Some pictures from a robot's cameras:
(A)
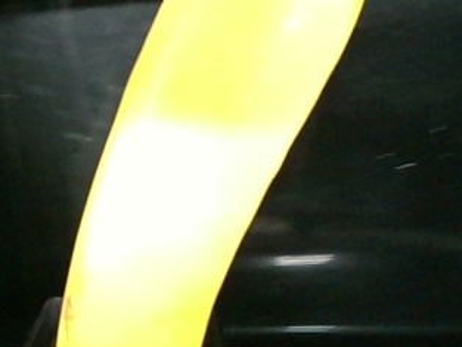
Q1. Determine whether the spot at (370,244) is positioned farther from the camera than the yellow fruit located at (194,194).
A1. yes

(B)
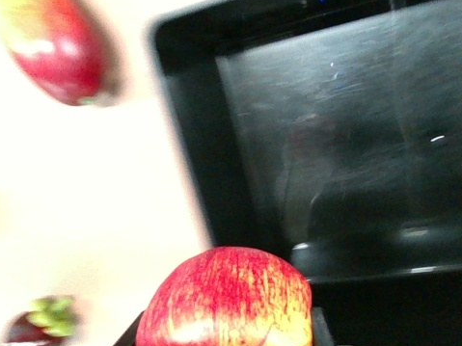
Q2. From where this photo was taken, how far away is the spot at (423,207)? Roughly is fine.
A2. 29 cm

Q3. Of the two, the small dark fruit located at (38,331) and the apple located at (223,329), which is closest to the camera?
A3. the apple

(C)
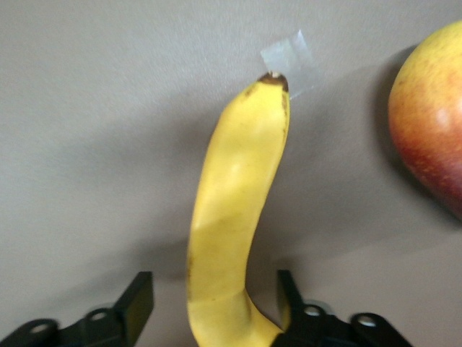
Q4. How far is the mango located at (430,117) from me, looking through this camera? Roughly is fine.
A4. 12 cm

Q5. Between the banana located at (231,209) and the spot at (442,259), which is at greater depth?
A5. the spot at (442,259)

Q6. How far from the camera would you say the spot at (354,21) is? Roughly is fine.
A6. 14 cm

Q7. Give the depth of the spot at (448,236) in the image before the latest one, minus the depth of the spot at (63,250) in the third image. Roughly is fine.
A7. 12 cm

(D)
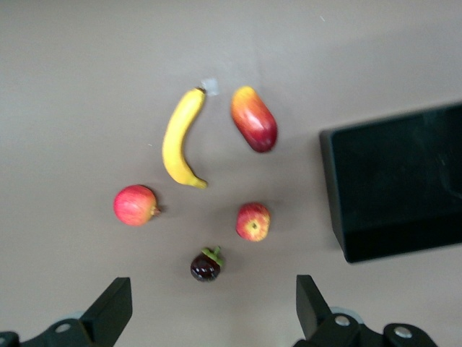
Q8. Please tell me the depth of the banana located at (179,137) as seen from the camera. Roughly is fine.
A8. 51 cm

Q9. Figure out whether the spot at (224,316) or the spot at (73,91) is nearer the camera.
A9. the spot at (73,91)

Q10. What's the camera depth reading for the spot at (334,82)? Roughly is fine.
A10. 51 cm

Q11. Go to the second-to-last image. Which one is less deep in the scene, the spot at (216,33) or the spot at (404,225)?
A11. the spot at (216,33)

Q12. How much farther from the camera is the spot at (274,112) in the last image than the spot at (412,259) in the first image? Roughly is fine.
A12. 17 cm

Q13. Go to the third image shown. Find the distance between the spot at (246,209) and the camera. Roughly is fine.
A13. 13 cm

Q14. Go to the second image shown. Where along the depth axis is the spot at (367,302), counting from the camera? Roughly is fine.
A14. 29 cm

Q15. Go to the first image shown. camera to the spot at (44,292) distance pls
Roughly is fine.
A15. 37 cm

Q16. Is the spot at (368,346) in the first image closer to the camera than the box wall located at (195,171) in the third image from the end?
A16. no

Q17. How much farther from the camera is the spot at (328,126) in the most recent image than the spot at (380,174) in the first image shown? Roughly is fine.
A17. 20 cm

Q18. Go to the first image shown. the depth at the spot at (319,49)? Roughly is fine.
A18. 10 cm

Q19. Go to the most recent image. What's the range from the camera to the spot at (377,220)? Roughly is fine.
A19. 57 cm

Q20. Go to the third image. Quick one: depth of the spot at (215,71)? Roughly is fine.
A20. 15 cm

